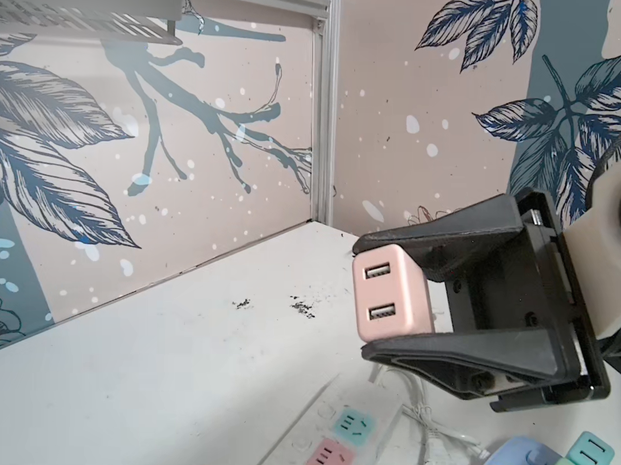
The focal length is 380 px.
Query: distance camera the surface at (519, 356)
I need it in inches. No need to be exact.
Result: 6 inches.
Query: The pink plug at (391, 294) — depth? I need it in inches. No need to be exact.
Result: 6 inches.
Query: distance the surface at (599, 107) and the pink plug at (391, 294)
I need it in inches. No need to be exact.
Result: 23 inches.
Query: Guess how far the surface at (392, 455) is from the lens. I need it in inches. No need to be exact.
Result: 14 inches.
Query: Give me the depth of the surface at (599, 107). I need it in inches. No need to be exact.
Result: 21 inches.
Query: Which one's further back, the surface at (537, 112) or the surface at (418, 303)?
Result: The surface at (537, 112).
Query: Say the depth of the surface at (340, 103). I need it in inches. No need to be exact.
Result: 34 inches.
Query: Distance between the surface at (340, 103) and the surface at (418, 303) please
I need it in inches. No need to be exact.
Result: 30 inches.
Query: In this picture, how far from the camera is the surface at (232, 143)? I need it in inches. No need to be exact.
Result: 30 inches.
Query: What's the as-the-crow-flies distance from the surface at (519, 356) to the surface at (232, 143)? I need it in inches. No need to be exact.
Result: 27 inches.
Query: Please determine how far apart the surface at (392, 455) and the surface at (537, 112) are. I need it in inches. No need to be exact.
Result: 21 inches.
